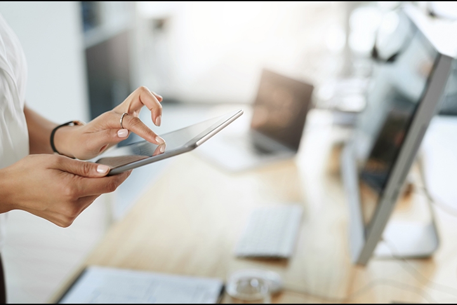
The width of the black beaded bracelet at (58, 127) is six centimetres.
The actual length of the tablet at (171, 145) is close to twenty-two centimetres.
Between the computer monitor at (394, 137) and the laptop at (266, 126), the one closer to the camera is the computer monitor.
